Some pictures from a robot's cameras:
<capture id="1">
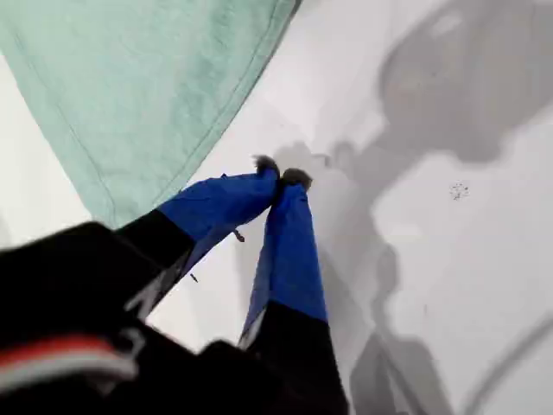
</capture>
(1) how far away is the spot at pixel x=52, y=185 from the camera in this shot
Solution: Around 29.6 centimeters.
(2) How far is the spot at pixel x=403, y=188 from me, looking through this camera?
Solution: Maybe 16.9 centimeters.
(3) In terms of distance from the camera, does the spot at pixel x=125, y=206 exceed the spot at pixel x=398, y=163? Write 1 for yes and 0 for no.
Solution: 1
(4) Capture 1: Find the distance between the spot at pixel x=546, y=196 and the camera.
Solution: The depth is 14.6 centimeters.
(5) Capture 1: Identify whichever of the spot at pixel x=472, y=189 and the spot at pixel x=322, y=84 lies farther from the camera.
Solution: The spot at pixel x=322, y=84.
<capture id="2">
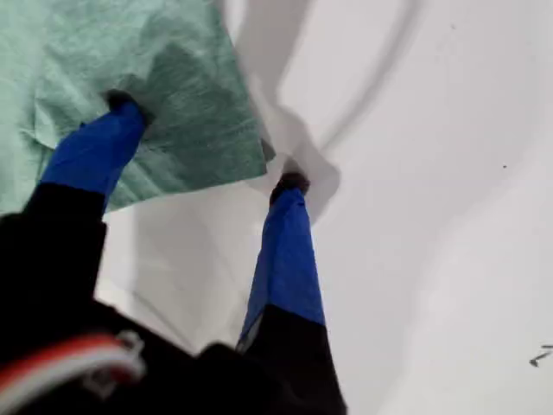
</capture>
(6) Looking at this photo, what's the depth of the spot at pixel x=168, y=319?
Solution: Its depth is about 26.9 centimeters.
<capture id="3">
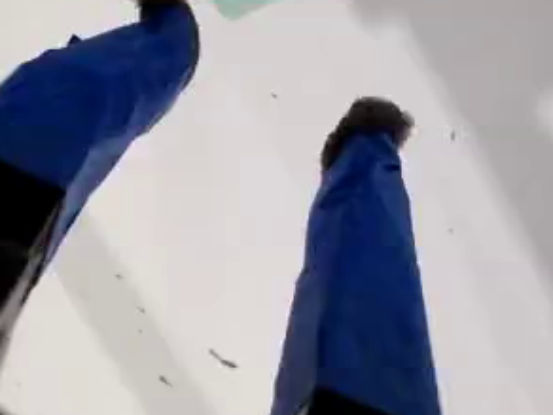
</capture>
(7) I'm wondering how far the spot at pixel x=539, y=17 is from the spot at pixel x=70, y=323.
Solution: The distance is about 22.0 centimeters.
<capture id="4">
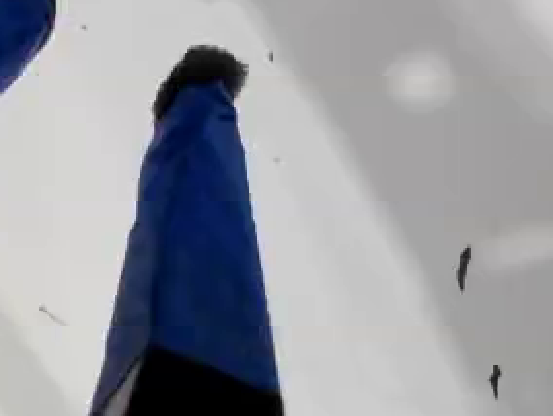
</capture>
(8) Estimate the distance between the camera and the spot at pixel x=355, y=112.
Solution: Estimated at 22.4 centimeters.
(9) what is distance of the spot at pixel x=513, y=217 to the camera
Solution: I'd estimate 22.1 centimeters.
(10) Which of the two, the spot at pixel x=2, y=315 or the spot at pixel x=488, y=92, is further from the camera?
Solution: The spot at pixel x=2, y=315 is the farther one.
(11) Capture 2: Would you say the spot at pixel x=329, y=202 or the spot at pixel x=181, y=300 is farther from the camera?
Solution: The spot at pixel x=181, y=300 is deeper.
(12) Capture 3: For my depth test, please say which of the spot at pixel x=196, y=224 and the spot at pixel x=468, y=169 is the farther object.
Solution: The spot at pixel x=196, y=224 is the more distant one.
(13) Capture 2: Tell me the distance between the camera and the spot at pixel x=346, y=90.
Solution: Somewhere near 17.4 centimeters.
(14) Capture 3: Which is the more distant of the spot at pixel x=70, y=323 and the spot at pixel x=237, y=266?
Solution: The spot at pixel x=70, y=323, by depth.
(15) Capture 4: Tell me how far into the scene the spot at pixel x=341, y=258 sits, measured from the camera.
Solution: Roughly 24.6 centimeters.
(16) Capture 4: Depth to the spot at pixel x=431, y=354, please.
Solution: It's roughly 25.0 centimeters from the lens.
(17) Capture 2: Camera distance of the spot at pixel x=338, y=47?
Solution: That's 16.6 centimeters.
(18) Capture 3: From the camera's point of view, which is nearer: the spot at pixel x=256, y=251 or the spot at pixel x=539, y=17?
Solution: The spot at pixel x=539, y=17 is closer to the camera.
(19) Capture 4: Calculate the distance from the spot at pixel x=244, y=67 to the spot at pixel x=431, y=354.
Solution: Roughly 8.6 centimeters.
